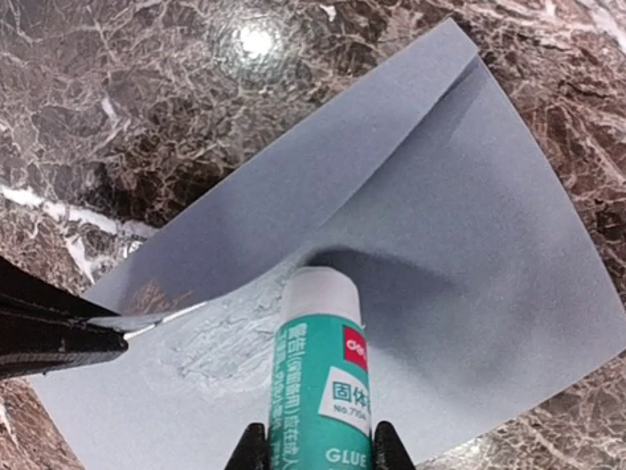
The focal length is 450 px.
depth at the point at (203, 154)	13.5 centimeters.
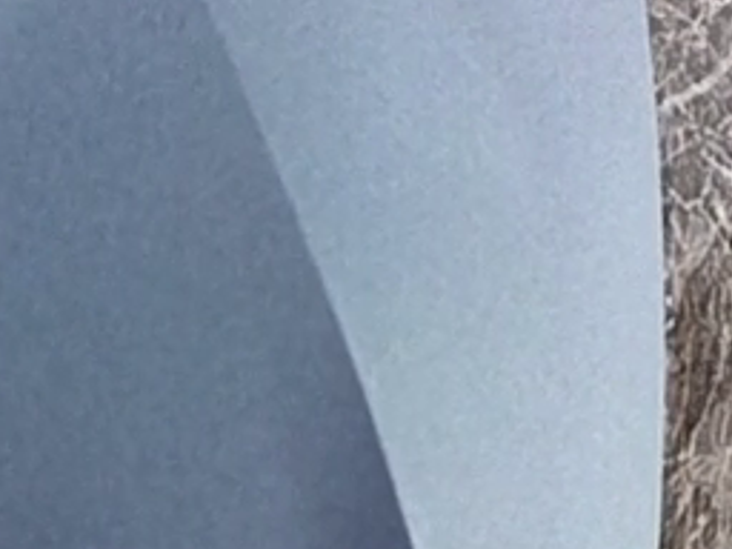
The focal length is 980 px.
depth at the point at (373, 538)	12.6 centimeters.
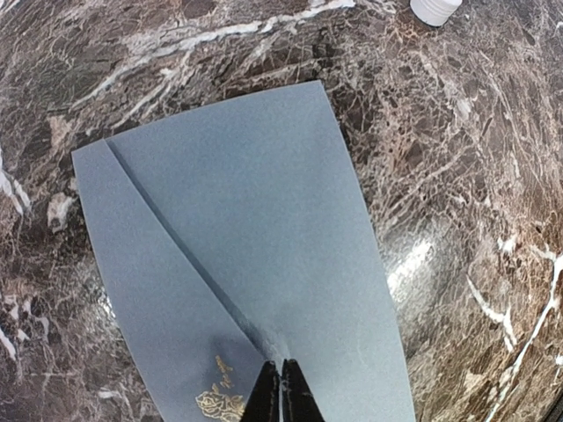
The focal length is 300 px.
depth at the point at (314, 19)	12.5 centimeters.
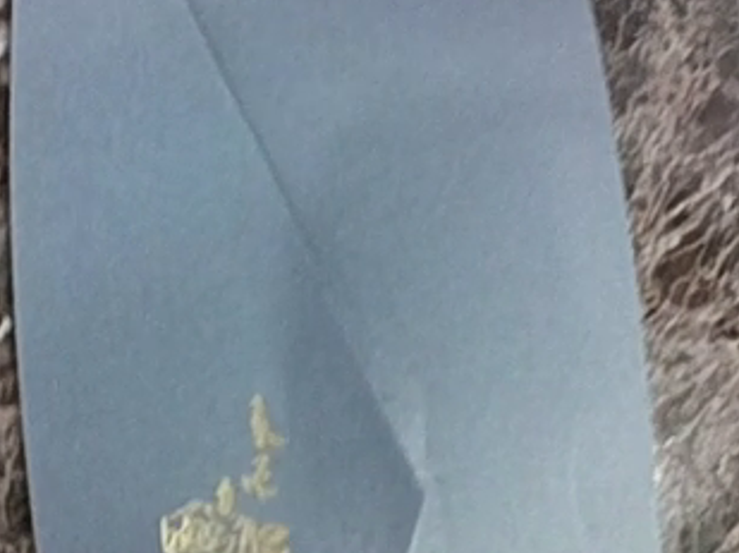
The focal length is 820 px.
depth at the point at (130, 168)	12.4 centimeters.
